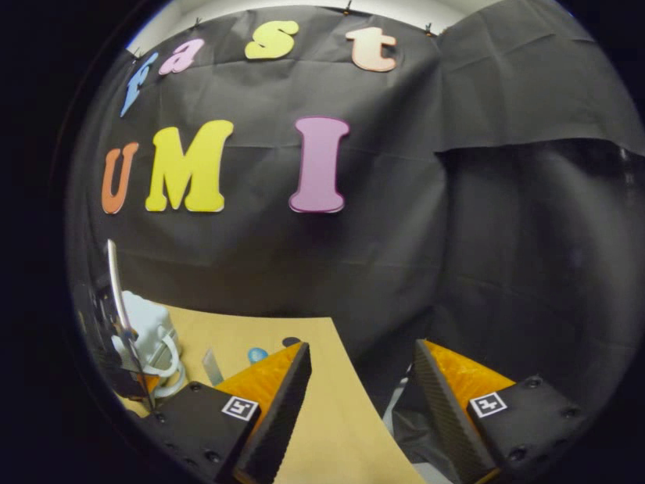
Seen from the camera, the spot at pixel x=335, y=248 lies at a depth of 83.3 centimeters.
The range offset of the spot at pixel x=358, y=330 beyond the spot at pixel x=202, y=210 is 12.1 centimeters.
From the viewpoint of this photo, the spot at pixel x=334, y=290 is 85.2 centimeters away.
